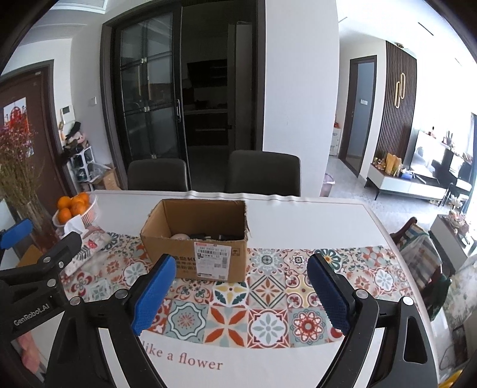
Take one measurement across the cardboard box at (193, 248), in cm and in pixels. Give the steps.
Actual size ≈ 20.2 cm
Edges: (192, 278), (195, 199)
Size in the image = √((195 − 192)² + (278 − 199)²) = 79 px
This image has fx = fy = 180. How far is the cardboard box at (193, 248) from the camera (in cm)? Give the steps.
Distance from the camera = focal length × actual size / size in the image = 180 × 20.2 / 79 = 46.0 cm
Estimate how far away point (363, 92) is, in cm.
249.6
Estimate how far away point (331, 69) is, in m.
1.029
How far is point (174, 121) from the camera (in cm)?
149.7
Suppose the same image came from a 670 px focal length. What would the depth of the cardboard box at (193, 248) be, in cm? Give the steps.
Distance from the camera = focal length × actual size / size in the image = 670 × 20.2 / 79 = 171.3 cm
